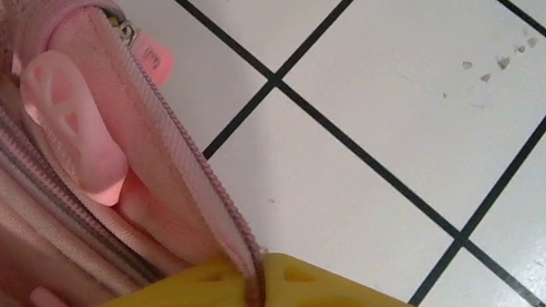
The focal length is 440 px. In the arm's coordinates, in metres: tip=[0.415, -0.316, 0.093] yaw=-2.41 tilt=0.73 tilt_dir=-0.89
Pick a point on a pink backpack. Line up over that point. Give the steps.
Pink backpack: at (54, 191)
Going straight down, the gripper lands at: (241, 257)
Gap right in the image ≈ -0.061 m
Gap up in the image ≈ 0.022 m
Image right, in the arm's axes = (cos(yaw), sin(yaw)) = (cos(-2.41), sin(-2.41)) = (-0.744, -0.668)
Image up, in the arm's axes = (-sin(yaw), cos(yaw)) = (0.668, -0.744)
Move = gap right × image right + gap up × image up = -0.061 × (-0.744, -0.668) + 0.022 × (0.668, -0.744) = (0.060, 0.024) m
Target = tip + move = (0.415, -0.316) + (0.060, 0.024) = (0.475, -0.292) m
Length of the move = √(0.060² + 0.024²) = 0.065 m
Lined up before moving (within 0.02 m)? 0.065 ≥ 0.02, so no
